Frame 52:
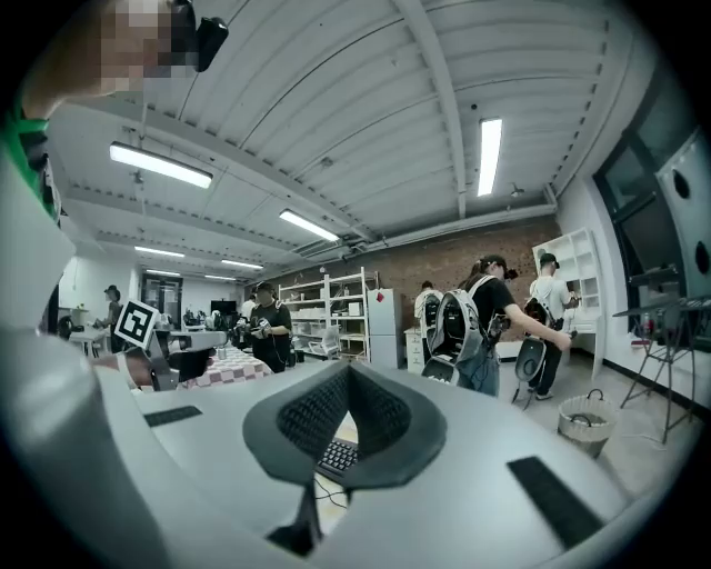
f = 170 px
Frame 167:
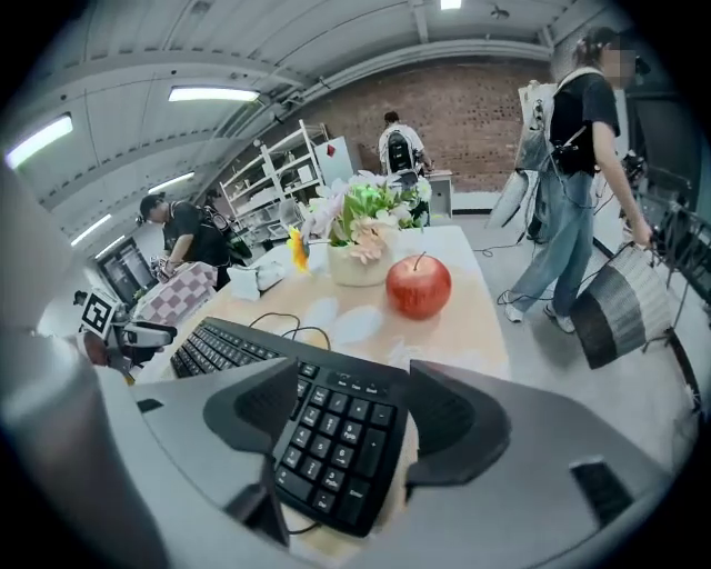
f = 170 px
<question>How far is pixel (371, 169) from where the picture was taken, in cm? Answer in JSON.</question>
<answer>{"result_cm": 267}</answer>
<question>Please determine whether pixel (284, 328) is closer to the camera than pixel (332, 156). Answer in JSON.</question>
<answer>{"result": true}</answer>
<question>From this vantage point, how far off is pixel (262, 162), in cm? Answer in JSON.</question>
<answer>{"result_cm": 289}</answer>
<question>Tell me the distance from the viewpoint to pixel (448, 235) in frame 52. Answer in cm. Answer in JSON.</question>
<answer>{"result_cm": 309}</answer>
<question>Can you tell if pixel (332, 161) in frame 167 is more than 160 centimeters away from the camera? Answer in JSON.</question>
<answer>{"result": true}</answer>
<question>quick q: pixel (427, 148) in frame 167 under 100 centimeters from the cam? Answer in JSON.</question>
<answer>{"result": false}</answer>
